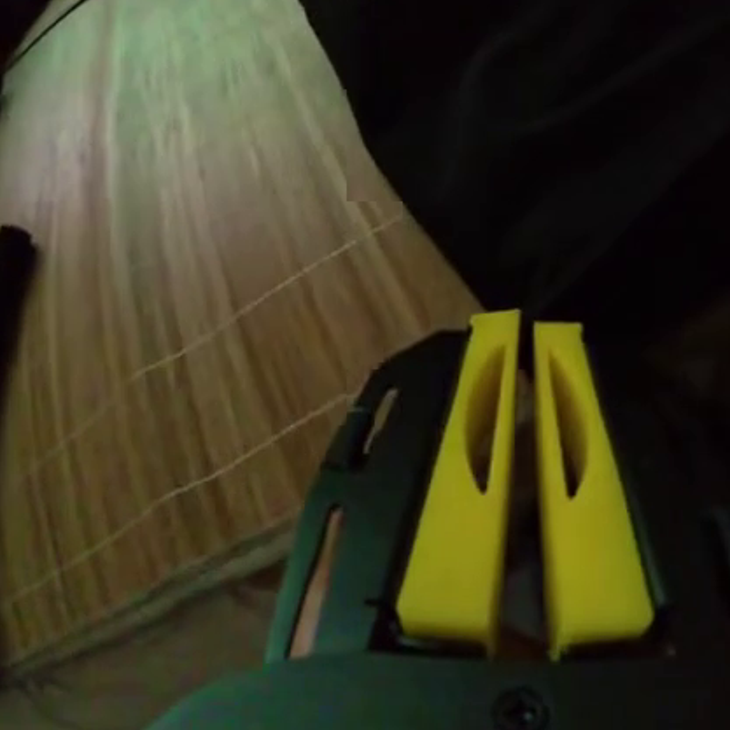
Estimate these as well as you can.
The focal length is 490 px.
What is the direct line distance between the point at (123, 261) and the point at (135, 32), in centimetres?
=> It's about 38.4 centimetres.
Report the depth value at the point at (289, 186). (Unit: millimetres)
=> Estimated at 336 millimetres.
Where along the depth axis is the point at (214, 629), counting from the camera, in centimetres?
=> It's roughly 28.1 centimetres from the lens.
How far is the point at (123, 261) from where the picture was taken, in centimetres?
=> It's about 37.9 centimetres away.
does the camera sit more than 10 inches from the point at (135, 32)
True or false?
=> True
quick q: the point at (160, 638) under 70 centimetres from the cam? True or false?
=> True
